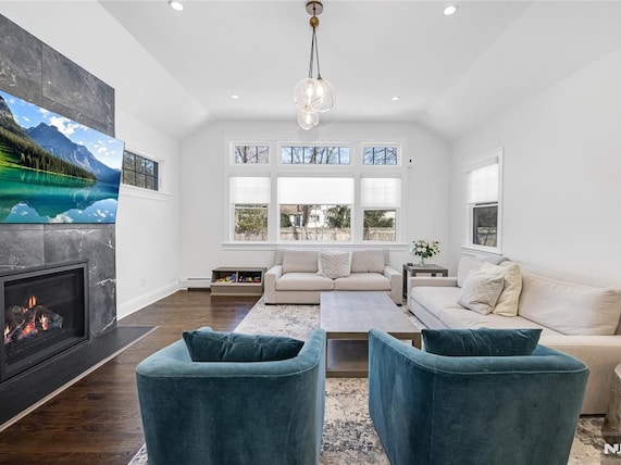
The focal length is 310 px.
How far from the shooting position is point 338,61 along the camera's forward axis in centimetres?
352

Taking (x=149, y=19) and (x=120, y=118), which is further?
(x=120, y=118)

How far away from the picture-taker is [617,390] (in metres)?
1.71

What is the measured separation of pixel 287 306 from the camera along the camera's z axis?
465cm

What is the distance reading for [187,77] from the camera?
13.2 feet

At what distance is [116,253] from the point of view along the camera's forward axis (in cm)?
405

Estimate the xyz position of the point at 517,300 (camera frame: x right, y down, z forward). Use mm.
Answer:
(1996, 655, 2898)

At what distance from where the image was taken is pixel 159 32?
3.10m

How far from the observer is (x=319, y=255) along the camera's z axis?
5.22 meters

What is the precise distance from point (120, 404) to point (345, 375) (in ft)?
5.54

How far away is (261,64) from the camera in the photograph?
3655 millimetres

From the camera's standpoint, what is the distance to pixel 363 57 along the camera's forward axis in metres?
3.43

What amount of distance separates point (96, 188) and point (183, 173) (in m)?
2.59

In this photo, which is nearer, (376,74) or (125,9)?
(125,9)

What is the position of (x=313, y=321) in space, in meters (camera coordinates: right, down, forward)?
(0.05, 1.15, 4.00)

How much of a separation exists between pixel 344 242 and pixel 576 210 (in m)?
3.50

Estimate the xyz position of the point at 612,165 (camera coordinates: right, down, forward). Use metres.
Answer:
(2.47, -0.55, 2.42)

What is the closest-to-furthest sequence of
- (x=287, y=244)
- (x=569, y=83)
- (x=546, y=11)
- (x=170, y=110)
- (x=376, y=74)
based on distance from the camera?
(x=546, y=11) → (x=569, y=83) → (x=376, y=74) → (x=170, y=110) → (x=287, y=244)

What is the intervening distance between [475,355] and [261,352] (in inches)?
37.9

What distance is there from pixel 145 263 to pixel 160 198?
1.09 meters

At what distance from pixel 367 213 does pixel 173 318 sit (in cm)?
361

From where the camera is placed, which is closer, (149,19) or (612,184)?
(612,184)

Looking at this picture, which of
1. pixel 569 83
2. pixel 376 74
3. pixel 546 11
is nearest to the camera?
pixel 546 11
